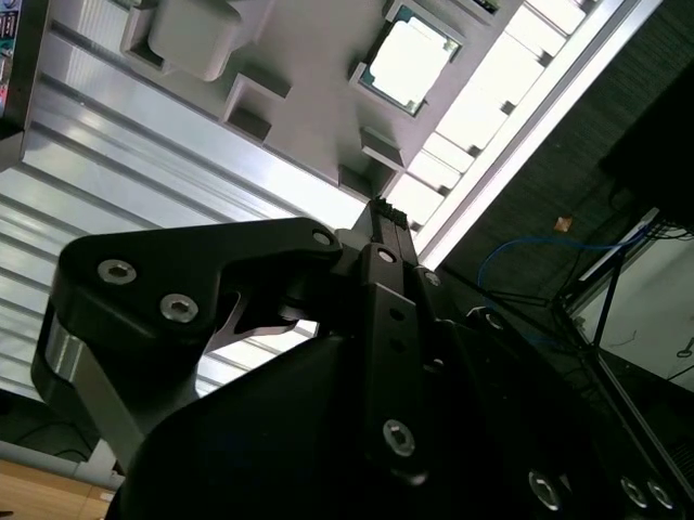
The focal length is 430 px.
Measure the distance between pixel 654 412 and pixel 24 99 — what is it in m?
2.09

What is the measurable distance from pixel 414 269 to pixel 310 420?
0.07 meters

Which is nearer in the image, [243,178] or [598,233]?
[243,178]

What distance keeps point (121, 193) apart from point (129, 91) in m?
0.09

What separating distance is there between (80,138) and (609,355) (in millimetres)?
1653

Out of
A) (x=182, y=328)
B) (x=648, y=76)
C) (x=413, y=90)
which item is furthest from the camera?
(x=648, y=76)

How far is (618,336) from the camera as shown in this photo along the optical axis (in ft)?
4.55

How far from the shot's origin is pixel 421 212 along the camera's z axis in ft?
1.23

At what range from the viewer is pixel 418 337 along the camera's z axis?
0.309ft

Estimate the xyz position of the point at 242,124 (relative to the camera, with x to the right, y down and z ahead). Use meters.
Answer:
(-0.072, -0.092, 0.299)

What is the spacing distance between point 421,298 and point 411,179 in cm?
24.9

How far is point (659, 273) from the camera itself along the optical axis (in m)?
1.24

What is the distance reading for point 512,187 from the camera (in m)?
1.25

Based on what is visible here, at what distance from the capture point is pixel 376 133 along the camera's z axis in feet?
1.08

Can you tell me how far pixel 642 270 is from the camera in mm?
1235

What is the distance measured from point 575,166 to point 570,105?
40.06 inches

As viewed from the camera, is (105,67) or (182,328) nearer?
(182,328)

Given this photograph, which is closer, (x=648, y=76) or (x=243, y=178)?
(x=243, y=178)

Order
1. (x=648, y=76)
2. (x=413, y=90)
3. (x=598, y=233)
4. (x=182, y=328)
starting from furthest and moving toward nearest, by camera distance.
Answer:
(x=598, y=233), (x=648, y=76), (x=413, y=90), (x=182, y=328)

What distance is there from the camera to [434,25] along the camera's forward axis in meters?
0.28

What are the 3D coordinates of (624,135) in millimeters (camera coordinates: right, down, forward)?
(760, -329, 1159)

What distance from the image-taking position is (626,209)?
4.191ft

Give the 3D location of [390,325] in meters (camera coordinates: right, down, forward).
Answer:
(0.010, 0.015, 0.093)
